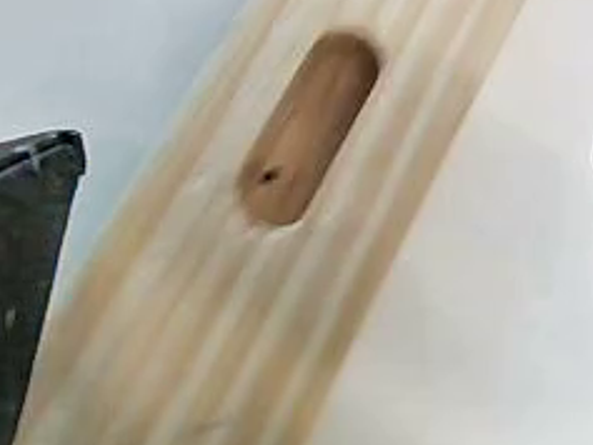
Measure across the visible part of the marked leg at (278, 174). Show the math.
Physical size ≈ 3.8 cm
Edges: (176, 123), (404, 237)
Size in the image = √((404 - 176)² + (237 - 123)²) = 255 px
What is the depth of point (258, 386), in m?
0.10
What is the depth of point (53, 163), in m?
0.09
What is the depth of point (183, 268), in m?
0.11
